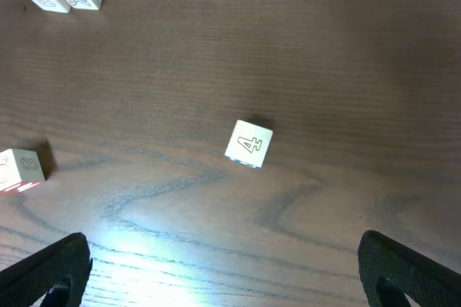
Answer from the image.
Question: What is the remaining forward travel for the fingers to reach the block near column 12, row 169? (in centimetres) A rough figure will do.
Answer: Approximately 13 centimetres.

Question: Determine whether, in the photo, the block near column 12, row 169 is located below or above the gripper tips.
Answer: Above.

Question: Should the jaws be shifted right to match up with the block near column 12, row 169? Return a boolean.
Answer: false

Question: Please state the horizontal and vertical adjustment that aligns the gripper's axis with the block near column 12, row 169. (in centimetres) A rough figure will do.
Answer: Left 17 centimetres; down 4 centimetres.

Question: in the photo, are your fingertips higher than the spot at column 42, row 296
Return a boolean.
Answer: True.

